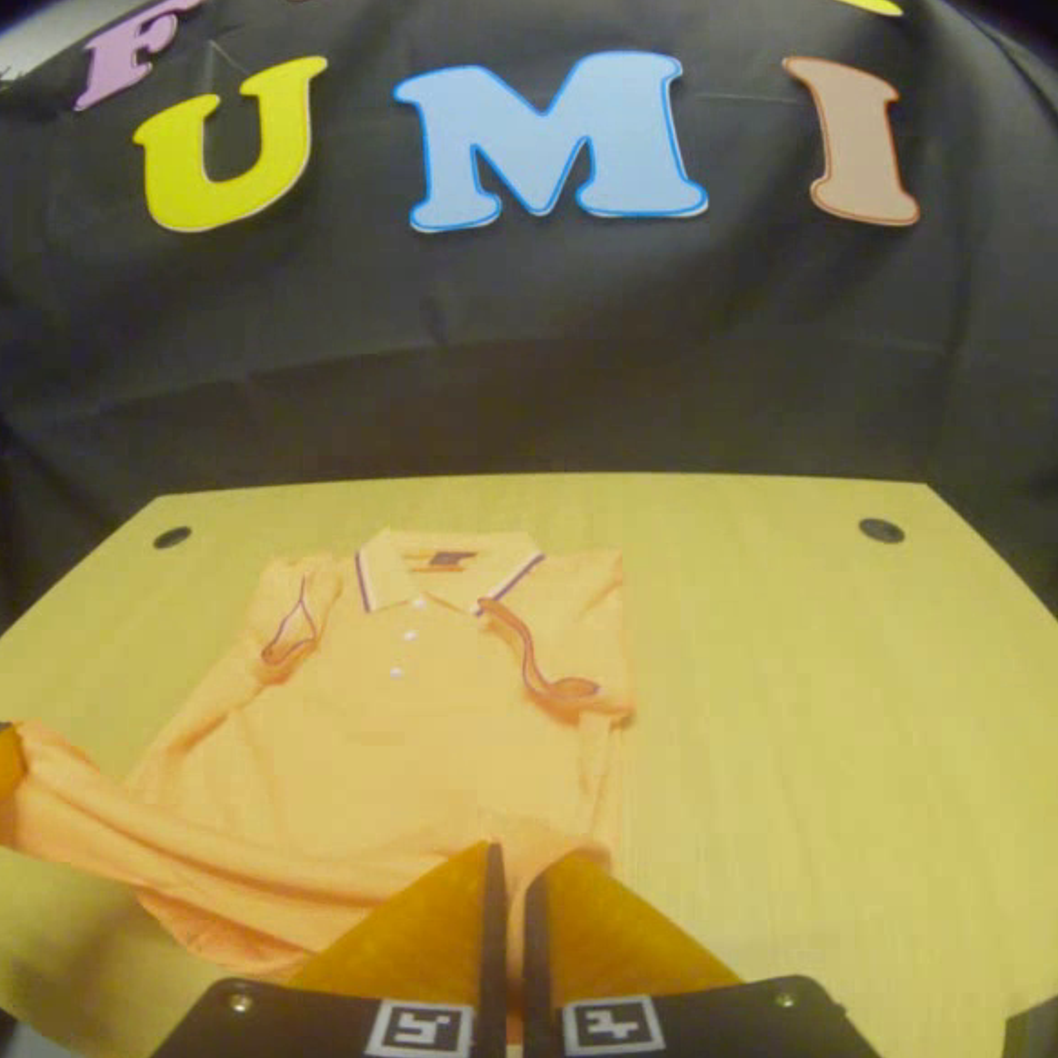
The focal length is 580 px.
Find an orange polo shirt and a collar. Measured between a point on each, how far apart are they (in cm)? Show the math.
Orange polo shirt: at (398, 724), depth: about 36.7 cm
Collar: at (454, 565), depth: about 51.2 cm
Difference in the image plane: about 13.0 cm
Depth difference = 51.2 - 36.7 = 14.5 cm
Distance = sqrt(difference in the image plane^2 + depth difference^2) = sqrt(13.0^2 + 14.5^2) = 19.5 cm
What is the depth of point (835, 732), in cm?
32.5
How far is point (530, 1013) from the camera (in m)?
0.07
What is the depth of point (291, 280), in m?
0.61
